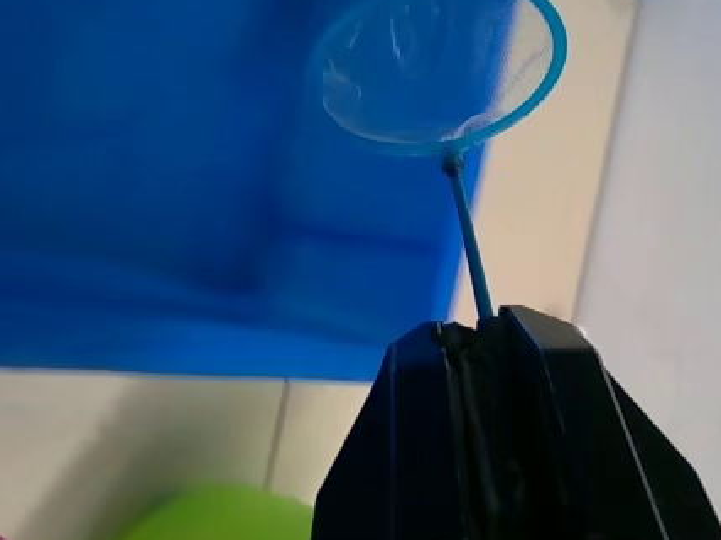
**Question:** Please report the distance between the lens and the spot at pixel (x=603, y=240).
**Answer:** 0.64 meters.

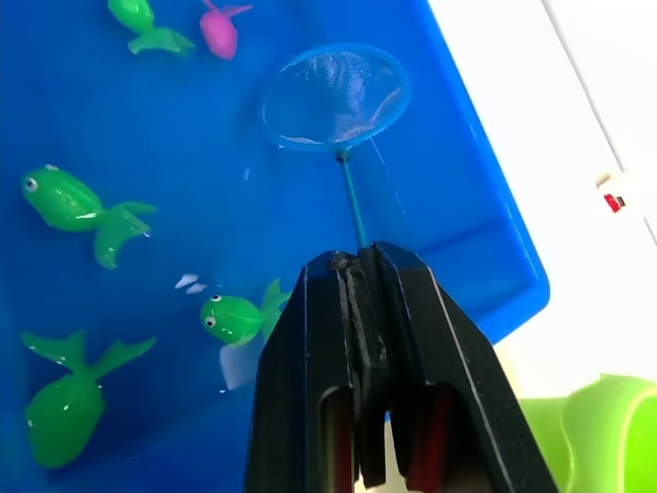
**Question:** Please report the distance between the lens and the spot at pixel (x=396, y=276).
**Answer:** 0.07 meters.

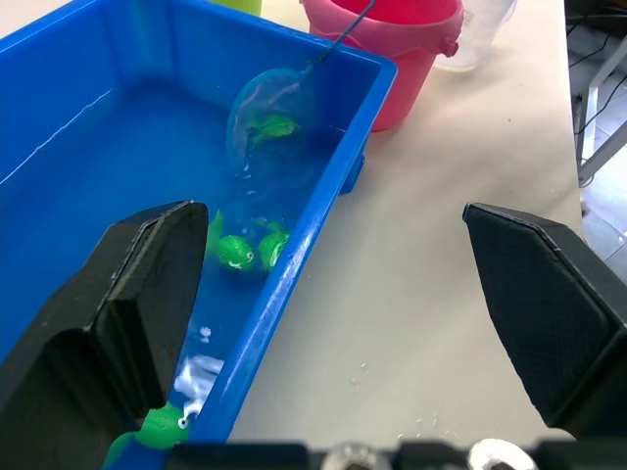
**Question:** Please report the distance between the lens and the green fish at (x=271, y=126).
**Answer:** 0.25 meters.

